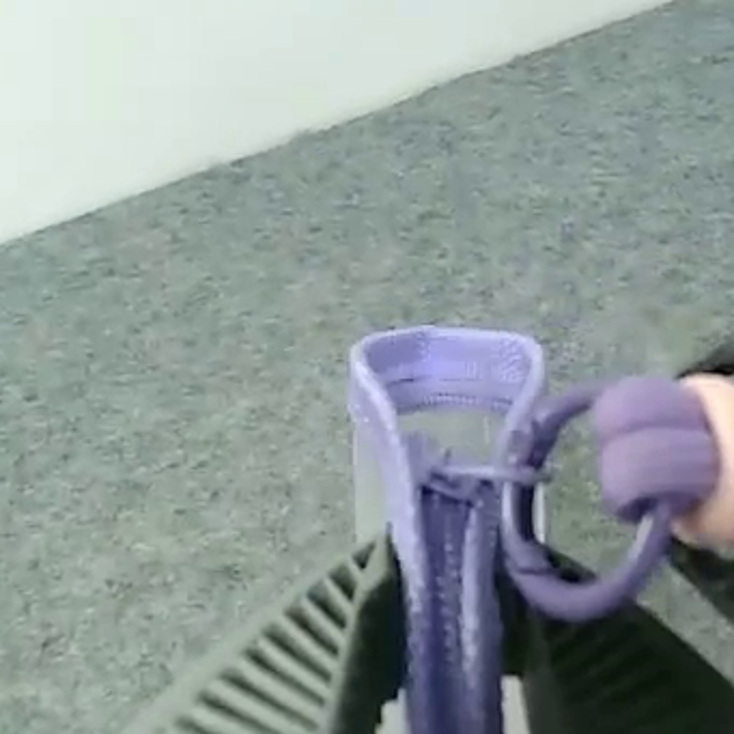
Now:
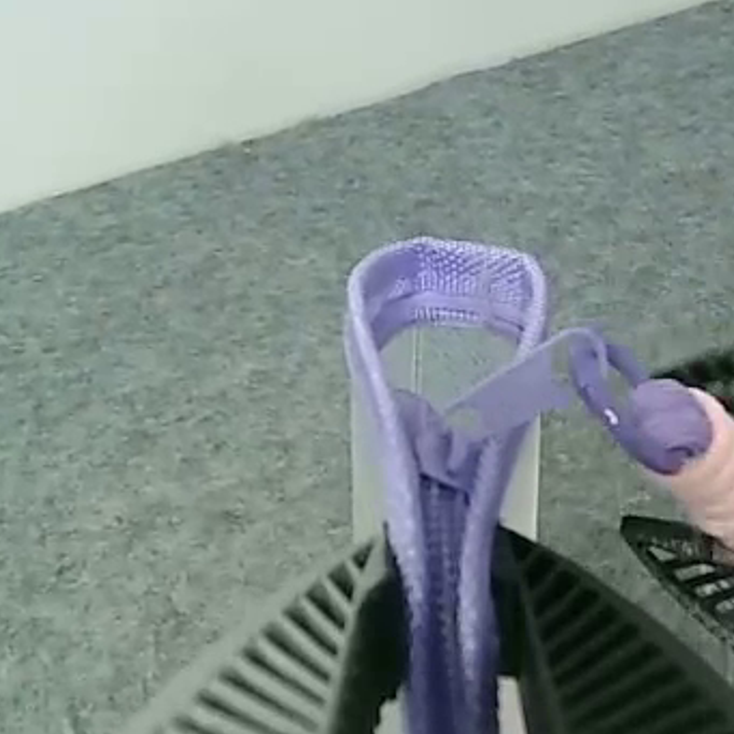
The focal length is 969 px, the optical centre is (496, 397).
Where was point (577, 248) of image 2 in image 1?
[596, 254]
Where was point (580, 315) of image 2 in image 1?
[602, 328]
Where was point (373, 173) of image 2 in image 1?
[372, 186]
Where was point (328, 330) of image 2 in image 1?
[330, 360]
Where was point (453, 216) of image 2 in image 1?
[459, 227]
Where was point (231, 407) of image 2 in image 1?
[228, 450]
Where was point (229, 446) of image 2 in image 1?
[227, 493]
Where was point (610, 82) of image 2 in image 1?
[621, 74]
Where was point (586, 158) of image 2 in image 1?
[600, 156]
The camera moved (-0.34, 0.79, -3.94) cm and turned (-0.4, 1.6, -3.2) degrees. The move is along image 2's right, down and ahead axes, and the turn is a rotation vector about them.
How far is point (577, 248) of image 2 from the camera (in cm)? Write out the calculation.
In image 1: (596, 254)
Lens distortion: small
Without the rotation = (596, 254) rotated by (0.4, -1.6, 3.2) degrees = (577, 253)
Disparity in y = 253 − 248 = 5 px, too small to triangulate
Depth ≈ 52.1 cm
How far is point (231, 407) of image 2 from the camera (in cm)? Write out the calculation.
In image 1: (228, 450)
Lens distortion: small
Without the rotation = (228, 450) rotated by (0.4, -1.6, 3.2) degrees = (196, 428)
Disparity in x = 196 − 231 = -35 px
Pixels from centre = 196 − 496 = -300 px
Depth = (focal length × move right − pixels from centre × move ahead) ÷ disparity = (969 × (-0.34) − (-300) × (-3.94)) ÷ (-35) = (-329.46 − 1182) ÷ (-35) = -1511.46 ÷ (-35) = 43.2 cm
